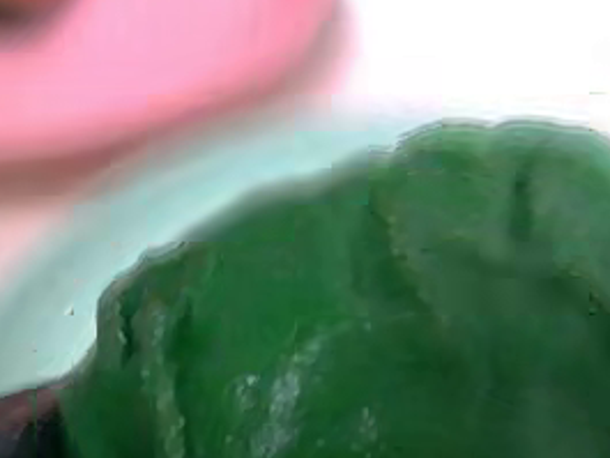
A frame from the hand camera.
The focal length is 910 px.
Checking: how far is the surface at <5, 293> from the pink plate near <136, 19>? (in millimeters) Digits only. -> 105
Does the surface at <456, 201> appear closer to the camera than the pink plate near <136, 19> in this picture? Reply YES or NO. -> YES
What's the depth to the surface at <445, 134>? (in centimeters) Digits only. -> 9.1
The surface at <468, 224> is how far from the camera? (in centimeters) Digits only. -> 8.2
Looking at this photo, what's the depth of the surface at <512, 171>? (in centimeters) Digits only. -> 8.7
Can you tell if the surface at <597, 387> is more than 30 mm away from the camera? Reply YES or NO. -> YES
